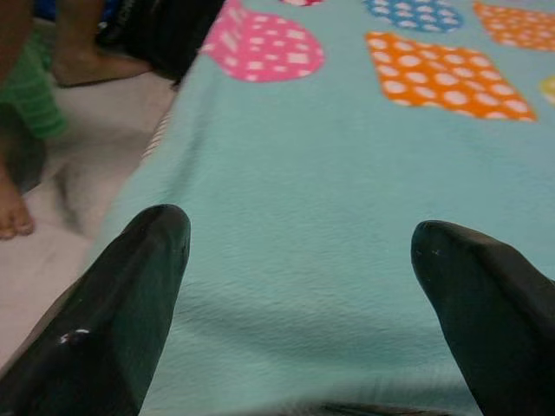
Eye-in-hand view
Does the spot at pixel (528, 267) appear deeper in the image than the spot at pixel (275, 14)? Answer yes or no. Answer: No
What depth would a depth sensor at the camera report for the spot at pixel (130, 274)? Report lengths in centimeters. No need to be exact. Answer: 7 centimetres
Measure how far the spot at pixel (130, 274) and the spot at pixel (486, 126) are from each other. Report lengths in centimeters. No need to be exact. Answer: 31 centimetres
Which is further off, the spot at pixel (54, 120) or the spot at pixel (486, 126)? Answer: The spot at pixel (54, 120)
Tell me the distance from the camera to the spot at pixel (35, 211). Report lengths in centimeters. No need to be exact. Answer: 72 centimetres
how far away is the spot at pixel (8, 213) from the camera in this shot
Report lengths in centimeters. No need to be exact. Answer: 67 centimetres
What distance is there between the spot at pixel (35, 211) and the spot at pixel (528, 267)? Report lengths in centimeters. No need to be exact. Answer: 86 centimetres
